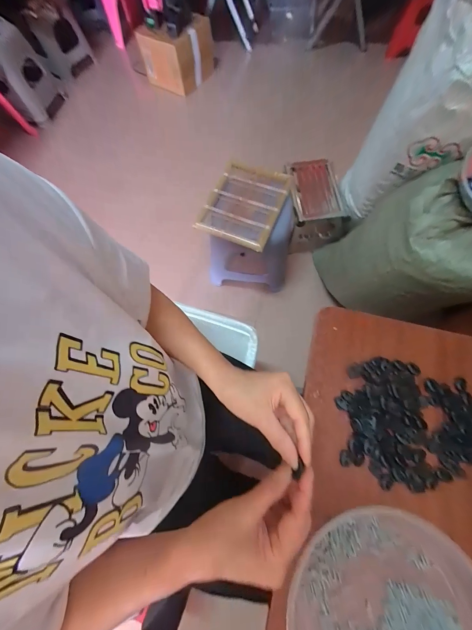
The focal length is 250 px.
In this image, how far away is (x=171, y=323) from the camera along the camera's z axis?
14.71 inches

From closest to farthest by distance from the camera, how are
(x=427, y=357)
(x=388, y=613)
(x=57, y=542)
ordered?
(x=57, y=542) < (x=388, y=613) < (x=427, y=357)

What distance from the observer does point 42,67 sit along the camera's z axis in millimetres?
1445

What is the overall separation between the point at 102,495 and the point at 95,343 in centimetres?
13.0

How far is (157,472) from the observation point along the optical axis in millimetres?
292

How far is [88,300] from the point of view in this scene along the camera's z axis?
0.705 feet

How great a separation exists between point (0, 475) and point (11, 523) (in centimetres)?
3.4

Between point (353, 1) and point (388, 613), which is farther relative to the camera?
point (353, 1)

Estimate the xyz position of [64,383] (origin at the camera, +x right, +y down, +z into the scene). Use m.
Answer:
(-0.127, 0.051, 0.183)

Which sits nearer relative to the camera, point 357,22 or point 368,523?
point 368,523

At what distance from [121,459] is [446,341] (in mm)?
485

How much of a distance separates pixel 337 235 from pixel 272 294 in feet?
1.103

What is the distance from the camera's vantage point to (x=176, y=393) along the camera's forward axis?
0.315m

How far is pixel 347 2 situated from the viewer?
158.4cm

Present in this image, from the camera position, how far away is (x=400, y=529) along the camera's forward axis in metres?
0.319

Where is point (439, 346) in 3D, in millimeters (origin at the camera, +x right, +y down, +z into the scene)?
(327, 51, 398)

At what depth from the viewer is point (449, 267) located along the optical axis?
1.726 feet

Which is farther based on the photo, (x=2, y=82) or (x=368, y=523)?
(x=2, y=82)

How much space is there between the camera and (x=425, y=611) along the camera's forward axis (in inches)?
11.65

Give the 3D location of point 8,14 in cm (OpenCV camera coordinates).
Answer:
(-123.4, -162.7, 134.4)

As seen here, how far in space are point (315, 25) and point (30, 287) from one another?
2.457 meters

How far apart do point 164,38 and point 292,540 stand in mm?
2157

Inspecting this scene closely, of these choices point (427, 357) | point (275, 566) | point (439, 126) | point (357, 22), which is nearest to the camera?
point (275, 566)
